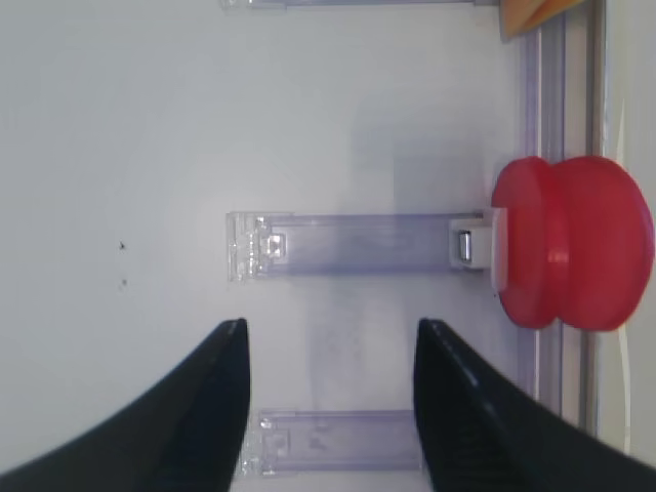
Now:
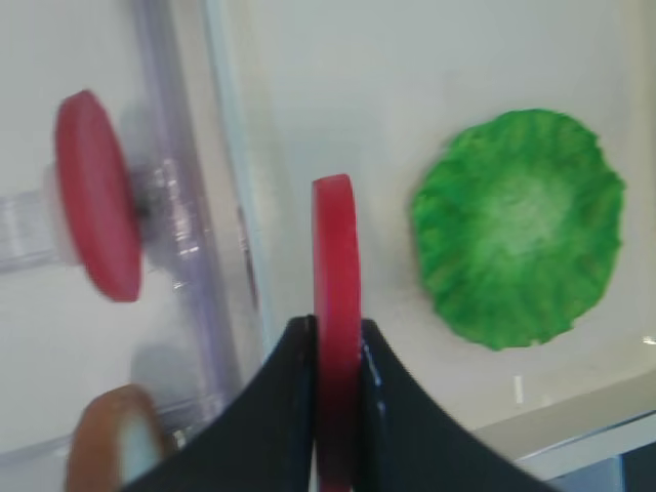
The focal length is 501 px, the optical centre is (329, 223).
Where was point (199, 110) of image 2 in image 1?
hidden
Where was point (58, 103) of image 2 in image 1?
[457, 146]
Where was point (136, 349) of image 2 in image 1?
hidden
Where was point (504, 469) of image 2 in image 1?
on the gripper
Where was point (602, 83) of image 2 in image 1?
out of view
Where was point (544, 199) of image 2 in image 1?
out of view
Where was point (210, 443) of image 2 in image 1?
on the gripper
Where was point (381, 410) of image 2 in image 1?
on the gripper
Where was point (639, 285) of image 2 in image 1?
out of view
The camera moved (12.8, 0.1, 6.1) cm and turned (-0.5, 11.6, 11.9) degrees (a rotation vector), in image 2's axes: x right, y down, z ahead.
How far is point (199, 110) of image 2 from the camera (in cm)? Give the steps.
In image 1: hidden, so can't triangulate
Depth by eye ≈ 24.3 cm
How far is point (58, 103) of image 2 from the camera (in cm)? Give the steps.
In image 1: (457, 146)
Lens distortion: small
Without the rotation = (457, 146) rotated by (0.5, -11.6, -11.9) degrees = (335, 130)
Disparity in x = 335 - 58 = 277 px
Pixels from centre = 335 - 329 = 6 px
Depth = (focal length × move right - pixels from centre × move ahead) / disparity = (501 × 12.8 - 6 × 6.1) / 277 = (6412.8 - 36.6) / 277 = 6376.2 / 277 = 23.0 cm
